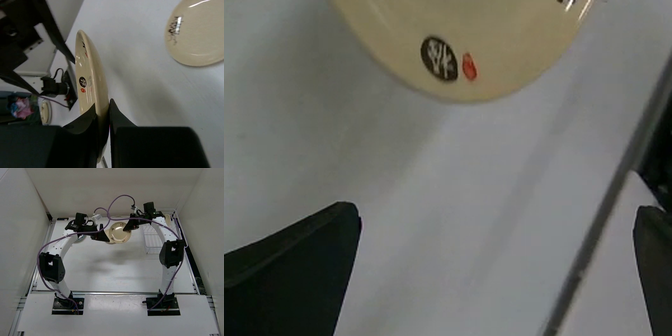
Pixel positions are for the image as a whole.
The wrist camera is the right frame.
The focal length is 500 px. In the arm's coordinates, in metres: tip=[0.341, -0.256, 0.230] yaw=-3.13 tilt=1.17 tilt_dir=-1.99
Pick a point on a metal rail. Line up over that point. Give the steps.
Metal rail: pixel (610, 206)
Going straight down, the gripper lands at: (255, 214)
Offset right in the picture ≈ 0.359 m
Offset up in the picture ≈ 0.009 m
Picture right, in the arm's axes = (cos(yaw), sin(yaw)) = (cos(-3.13), sin(-3.13)) = (-1.000, -0.012)
Picture up, in the arm's axes = (-sin(yaw), cos(yaw)) = (0.012, -1.000)
Move = offset right · picture right + offset up · picture up = 0.359 · (-1.000, -0.012) + 0.009 · (0.012, -1.000) = (-0.359, -0.013) m
Goal = tip + move = (0.341, -0.256) + (-0.359, -0.013) = (-0.018, -0.269) m
Length of the move = √((-0.359)² + (-0.013)²) = 0.359 m
Already lined up (within 0.02 m)? 0.359 ≥ 0.02, so no
